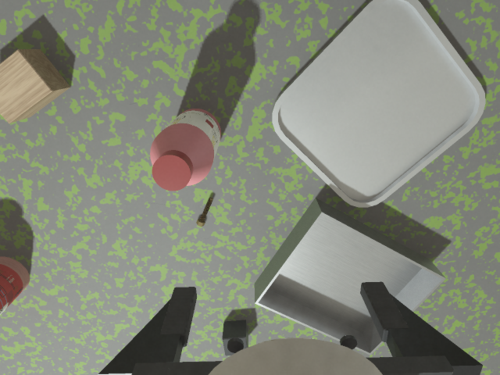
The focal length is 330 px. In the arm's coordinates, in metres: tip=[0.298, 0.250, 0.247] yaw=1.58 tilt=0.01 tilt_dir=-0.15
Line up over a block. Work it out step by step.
Block: at (28, 84)
Going straight down, the gripper lands at: (261, 145)
Gap right in the picture ~ -0.229 m
Gap up in the picture ~ 0.080 m
Picture right, in the arm's axes = (cos(yaw), sin(yaw)) = (cos(1.58), sin(1.58)) = (-0.009, 1.000)
Picture up, in the arm's axes = (-sin(yaw), cos(yaw)) = (-1.000, -0.009)
Move = gap right * picture right + gap up * picture up = -0.229 * (-0.009, 1.000) + 0.080 * (-1.000, -0.009) = (-0.078, -0.230) m
New position = tip + move = (0.298, 0.250) + (-0.078, -0.230) = (0.220, 0.020) m
Length of the move = sqrt((-0.078)**2 + (-0.230)**2) = 0.243 m
Lined up before the move (within 0.02 m)? 0.243 >= 0.02, so no
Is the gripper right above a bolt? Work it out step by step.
Bolt: at (205, 212)
Going straight down, the gripper lands at: (261, 145)
Gap right in the picture ~ -0.073 m
Gap up in the picture ~ -0.082 m
Picture right, in the arm's axes = (cos(yaw), sin(yaw)) = (cos(1.58), sin(1.58)) = (-0.009, 1.000)
Picture up, in the arm's axes = (-sin(yaw), cos(yaw)) = (-1.000, -0.009)
Move = gap right * picture right + gap up * picture up = -0.073 * (-0.009, 1.000) + (-0.082) * (-1.000, -0.009) = (0.083, -0.072) m
New position = tip + move = (0.298, 0.250) + (0.083, -0.072) = (0.381, 0.178) m
Length of the move = sqrt(0.083**2 + (-0.072)**2) = 0.110 m
Lined up (within 0.02 m)? 0.110 >= 0.02, so no
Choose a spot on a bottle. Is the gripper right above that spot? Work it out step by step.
Bottle: at (185, 150)
Going straight down, the gripper lands at: (261, 145)
Gap right in the picture ~ -0.066 m
Gap up in the picture ~ 0.031 m
Picture right, in the arm's axes = (cos(yaw), sin(yaw)) = (cos(1.58), sin(1.58)) = (-0.009, 1.000)
Picture up, in the arm's axes = (-sin(yaw), cos(yaw)) = (-1.000, -0.009)
Move = gap right * picture right + gap up * picture up = -0.066 * (-0.009, 1.000) + 0.031 * (-1.000, -0.009) = (-0.030, -0.066) m
New position = tip + move = (0.298, 0.250) + (-0.030, -0.066) = (0.268, 0.184) m
Length of the move = sqrt((-0.030)**2 + (-0.066)**2) = 0.072 m
Lined up (within 0.02 m)? 0.072 >= 0.02, so no
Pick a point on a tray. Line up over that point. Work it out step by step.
Tray: at (379, 102)
Going straight down, the gripper lands at: (261, 145)
Gap right in the picture ~ 0.130 m
Gap up in the picture ~ 0.046 m
Picture right, in the arm's axes = (cos(yaw), sin(yaw)) = (cos(1.58), sin(1.58)) = (-0.009, 1.000)
Picture up, in the arm's axes = (-sin(yaw), cos(yaw)) = (-1.000, -0.009)
Move = gap right * picture right + gap up * picture up = 0.130 * (-0.009, 1.000) + 0.046 * (-1.000, -0.009) = (-0.047, 0.130) m
New position = tip + move = (0.298, 0.250) + (-0.047, 0.130) = (0.251, 0.380) m
Length of the move = sqrt((-0.047)**2 + 0.130**2) = 0.138 m
Lined up before the move (within 0.02 m)? 0.138 >= 0.02, so no
